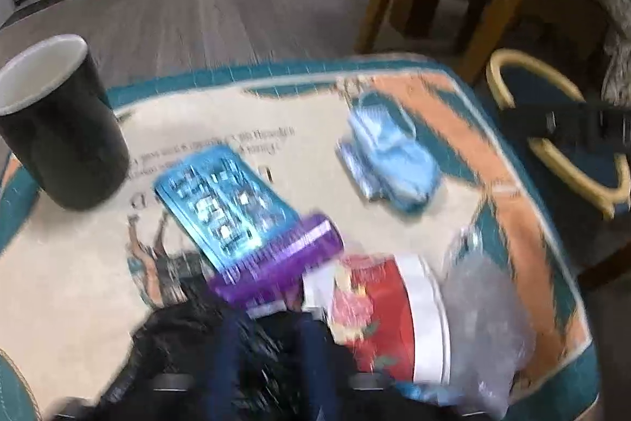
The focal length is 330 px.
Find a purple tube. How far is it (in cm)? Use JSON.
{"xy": [279, 264], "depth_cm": 19.1}
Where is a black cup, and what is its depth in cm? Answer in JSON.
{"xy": [46, 102], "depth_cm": 14.8}
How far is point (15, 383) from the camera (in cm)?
16.8
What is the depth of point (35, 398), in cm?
16.6
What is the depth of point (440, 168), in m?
0.261
